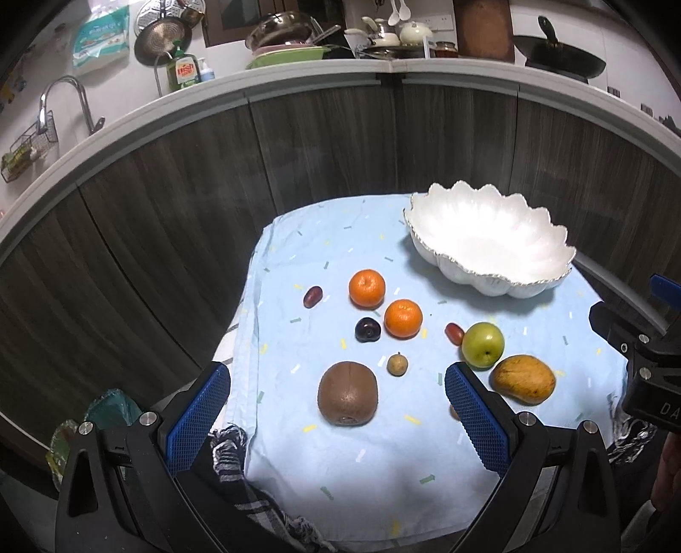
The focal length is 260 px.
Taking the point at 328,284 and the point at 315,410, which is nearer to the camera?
the point at 315,410

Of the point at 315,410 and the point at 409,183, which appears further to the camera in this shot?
the point at 409,183

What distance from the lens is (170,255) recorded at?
500mm

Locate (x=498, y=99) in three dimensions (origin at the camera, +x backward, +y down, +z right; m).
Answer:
(-0.397, -0.436, 0.370)

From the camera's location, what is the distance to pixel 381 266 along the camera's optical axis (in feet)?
1.297

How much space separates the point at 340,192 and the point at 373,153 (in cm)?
16.7

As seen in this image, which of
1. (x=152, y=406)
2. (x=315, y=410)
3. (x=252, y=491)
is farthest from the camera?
(x=152, y=406)

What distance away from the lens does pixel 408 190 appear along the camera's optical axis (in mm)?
816

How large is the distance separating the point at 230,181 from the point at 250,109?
0.168 meters

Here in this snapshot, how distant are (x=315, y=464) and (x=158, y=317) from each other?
1.825 feet

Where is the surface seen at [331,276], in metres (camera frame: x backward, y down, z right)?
(-0.390, -0.018, -0.009)

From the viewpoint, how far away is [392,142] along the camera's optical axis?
2.385 ft

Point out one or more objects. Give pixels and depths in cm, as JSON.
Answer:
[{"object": "green apple", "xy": [483, 345], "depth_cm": 23.1}, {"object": "pale blue cloth", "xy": [383, 460], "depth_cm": 19.9}, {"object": "dark red grape", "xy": [313, 297], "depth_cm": 34.7}, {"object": "kiwi", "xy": [348, 394], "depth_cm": 20.9}, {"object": "dark plum", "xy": [367, 330], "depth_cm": 29.1}, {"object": "mango", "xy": [522, 379], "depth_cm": 20.1}]

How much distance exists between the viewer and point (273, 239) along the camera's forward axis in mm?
477

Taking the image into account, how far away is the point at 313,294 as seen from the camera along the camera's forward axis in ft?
1.140

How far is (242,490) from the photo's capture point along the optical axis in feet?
0.505

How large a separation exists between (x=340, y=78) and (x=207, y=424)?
28.74 inches

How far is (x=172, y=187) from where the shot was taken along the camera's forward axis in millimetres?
430
